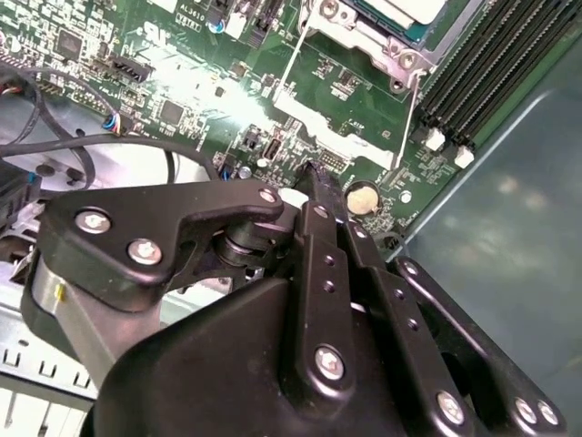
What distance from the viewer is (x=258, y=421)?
2.24 inches

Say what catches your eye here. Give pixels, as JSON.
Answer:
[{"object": "thin wire lever", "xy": [289, 63]}, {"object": "cpu", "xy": [396, 7]}]

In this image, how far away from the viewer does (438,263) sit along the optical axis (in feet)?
0.67

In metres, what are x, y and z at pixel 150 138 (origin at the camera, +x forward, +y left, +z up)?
(0.205, 0.079, 0.044)

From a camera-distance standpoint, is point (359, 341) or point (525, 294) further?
point (525, 294)

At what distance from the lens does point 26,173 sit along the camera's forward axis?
0.572ft

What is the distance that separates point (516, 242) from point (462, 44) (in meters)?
0.10

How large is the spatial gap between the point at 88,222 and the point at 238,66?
5.58 inches

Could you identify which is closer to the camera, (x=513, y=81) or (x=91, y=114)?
(x=513, y=81)

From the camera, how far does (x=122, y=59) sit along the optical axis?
0.598 ft

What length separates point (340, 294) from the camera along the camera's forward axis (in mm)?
86

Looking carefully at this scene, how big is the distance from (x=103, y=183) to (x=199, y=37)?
125mm

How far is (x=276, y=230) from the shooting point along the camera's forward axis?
114 mm

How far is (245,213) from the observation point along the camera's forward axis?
0.347ft

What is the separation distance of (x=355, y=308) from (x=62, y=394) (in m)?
0.20

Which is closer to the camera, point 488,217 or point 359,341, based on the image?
point 359,341

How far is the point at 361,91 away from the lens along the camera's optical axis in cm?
19.4

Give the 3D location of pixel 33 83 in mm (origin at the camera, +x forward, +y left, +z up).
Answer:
(184, 133, 68)
